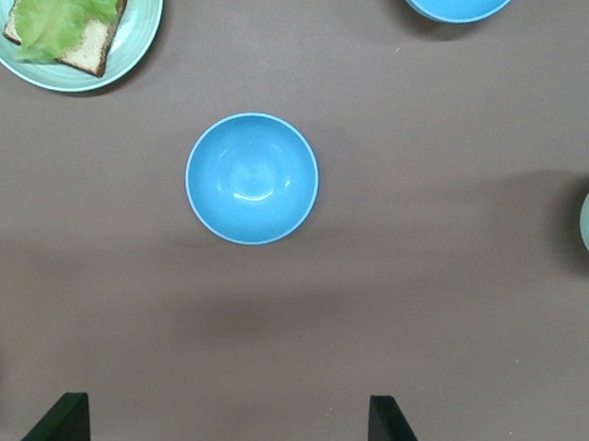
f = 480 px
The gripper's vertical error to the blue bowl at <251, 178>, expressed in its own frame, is 8 centimeters up.
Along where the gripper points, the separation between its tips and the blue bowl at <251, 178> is 36 centimeters.
